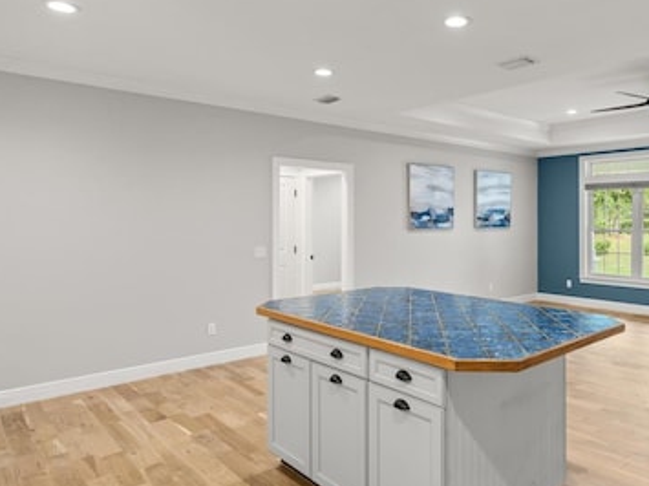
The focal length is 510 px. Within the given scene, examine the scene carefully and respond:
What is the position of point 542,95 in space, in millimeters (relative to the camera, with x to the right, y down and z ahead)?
(2488, -1682, 5435)

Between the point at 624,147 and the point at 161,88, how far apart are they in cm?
624

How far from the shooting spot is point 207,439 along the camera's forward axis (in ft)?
11.4

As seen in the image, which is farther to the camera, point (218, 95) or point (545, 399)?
point (218, 95)

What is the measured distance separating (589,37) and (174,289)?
396 cm

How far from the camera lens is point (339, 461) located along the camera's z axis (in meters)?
2.48

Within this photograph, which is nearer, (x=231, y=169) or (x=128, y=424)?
(x=128, y=424)

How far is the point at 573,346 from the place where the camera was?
204 centimetres

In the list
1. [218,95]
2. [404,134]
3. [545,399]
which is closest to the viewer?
[545,399]

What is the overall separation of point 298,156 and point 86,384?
286 centimetres

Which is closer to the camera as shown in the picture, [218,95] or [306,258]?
[218,95]

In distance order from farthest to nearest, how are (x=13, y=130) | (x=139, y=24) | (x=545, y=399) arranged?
(x=13, y=130) > (x=139, y=24) > (x=545, y=399)

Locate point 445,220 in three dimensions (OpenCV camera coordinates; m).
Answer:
(1.74, -0.33, 7.06)

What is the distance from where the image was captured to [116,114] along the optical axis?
457cm

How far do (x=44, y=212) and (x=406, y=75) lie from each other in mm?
3039

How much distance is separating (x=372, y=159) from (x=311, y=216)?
294 centimetres

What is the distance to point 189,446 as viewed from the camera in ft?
11.0

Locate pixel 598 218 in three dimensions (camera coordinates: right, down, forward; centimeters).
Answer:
(435, -39, 751)

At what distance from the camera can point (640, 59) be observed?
4012 millimetres

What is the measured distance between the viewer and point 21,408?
4.20 meters

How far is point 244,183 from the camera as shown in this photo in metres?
5.26

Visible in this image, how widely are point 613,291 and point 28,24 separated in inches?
302

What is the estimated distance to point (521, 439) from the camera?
2.20m
